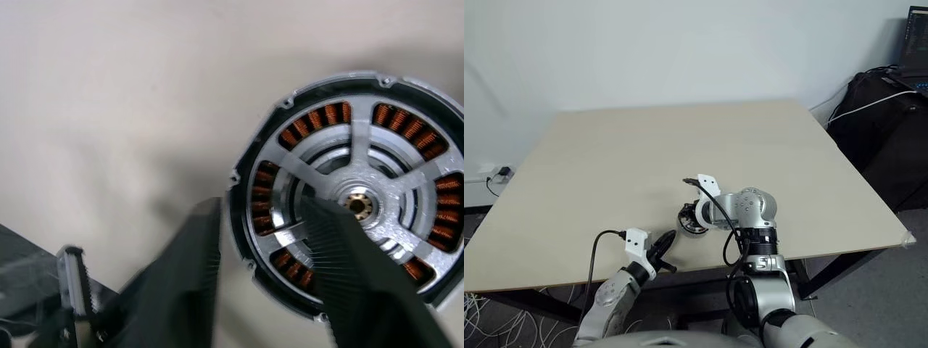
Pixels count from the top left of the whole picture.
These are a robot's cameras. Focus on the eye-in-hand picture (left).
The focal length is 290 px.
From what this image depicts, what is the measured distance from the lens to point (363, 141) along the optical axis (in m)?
0.092

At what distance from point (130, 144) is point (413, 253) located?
0.199 metres

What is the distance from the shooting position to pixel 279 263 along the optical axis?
0.103 metres

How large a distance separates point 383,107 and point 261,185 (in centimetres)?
4.8

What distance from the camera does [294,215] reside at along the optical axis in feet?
0.339

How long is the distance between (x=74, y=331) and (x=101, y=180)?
142mm

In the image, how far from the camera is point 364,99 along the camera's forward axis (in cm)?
9.1

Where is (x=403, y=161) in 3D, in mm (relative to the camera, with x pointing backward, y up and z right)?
(-92, 4, 57)

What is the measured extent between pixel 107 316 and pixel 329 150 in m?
0.136

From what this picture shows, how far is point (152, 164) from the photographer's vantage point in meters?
0.213

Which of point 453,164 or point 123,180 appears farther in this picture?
point 123,180

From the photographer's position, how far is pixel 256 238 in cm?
10.5

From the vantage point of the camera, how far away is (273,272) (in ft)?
0.335

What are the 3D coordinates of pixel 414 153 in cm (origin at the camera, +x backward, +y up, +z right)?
(-9.0, 0.7, 5.9)

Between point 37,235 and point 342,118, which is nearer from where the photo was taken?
point 342,118

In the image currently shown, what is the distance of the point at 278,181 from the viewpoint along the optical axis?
10.4cm

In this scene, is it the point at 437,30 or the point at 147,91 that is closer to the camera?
the point at 437,30
